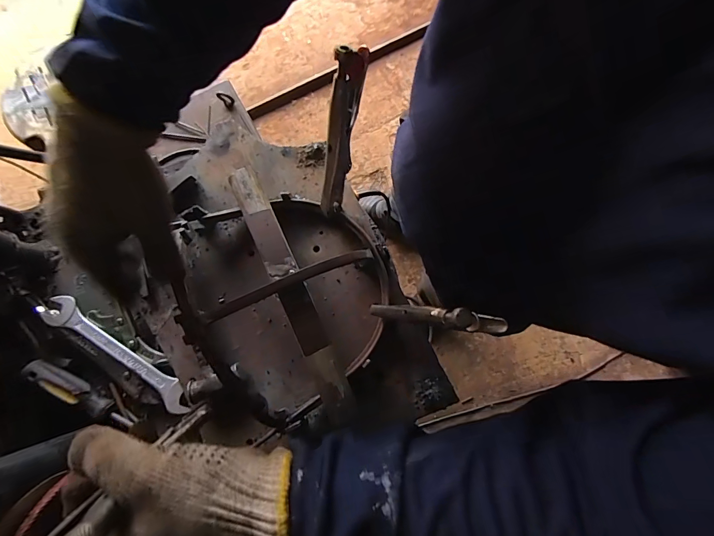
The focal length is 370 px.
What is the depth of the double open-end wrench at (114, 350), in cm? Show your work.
Opposite edges: (43, 305), (189, 411)
Physical size parallel to the image plane ≈ 21.2 cm
Size in pixels = √((189 - 43)² + (411 - 305)²) = 180 px
Depth = focal length · physical size / size in pixels = 370 · 21.2 / 180 = 43.6 cm
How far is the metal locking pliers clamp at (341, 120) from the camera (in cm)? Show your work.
Opposite edges: (349, 46), (334, 214)
Physical size parallel to the image plane ≈ 15.9 cm
Size in pixels = √((349 - 334)² + (214 - 46)²) = 169 px
Depth = focal length · physical size / size in pixels = 370 · 15.9 / 169 = 34.8 cm
